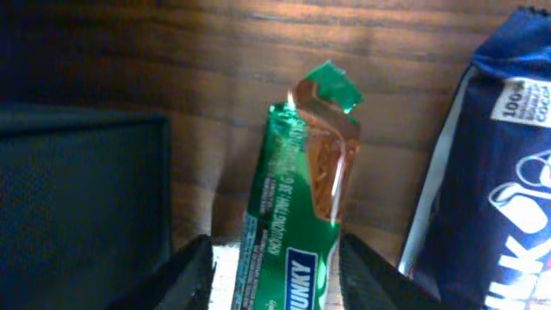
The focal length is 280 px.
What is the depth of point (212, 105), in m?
0.094
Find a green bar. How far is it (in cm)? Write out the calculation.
Position in the image: (296, 189)
Edge pixels: (253, 179), (343, 199)
Apparent span = sqrt((343 - 253)^2 + (199 - 179)^2) = 92 px
Actual span ≈ 2.2 cm
Distance = focal length * actual span / apparent span = 280 * 2.2 / 92 = 6.7 cm
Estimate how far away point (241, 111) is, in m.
0.094
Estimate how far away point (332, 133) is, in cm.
6.0
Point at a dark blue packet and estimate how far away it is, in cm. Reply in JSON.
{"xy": [491, 172], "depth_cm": 6.7}
